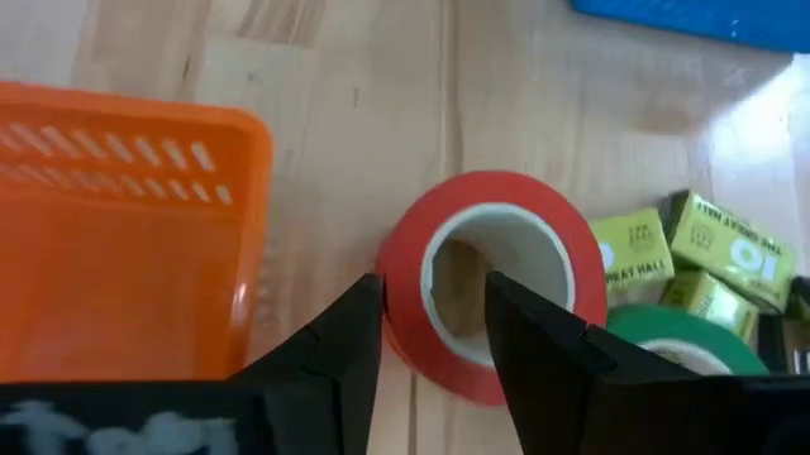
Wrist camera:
Tool tip moves 2 inches along its heading. Still short of the green tape roll near (x=684, y=334) afterwards? -> No
Is the arm lined up on the green tape roll near (x=684, y=334), give or take 2 inches? -> No
Fingertips: closer than 0.4 inches to the red tape roll near (x=430, y=218)? -> No
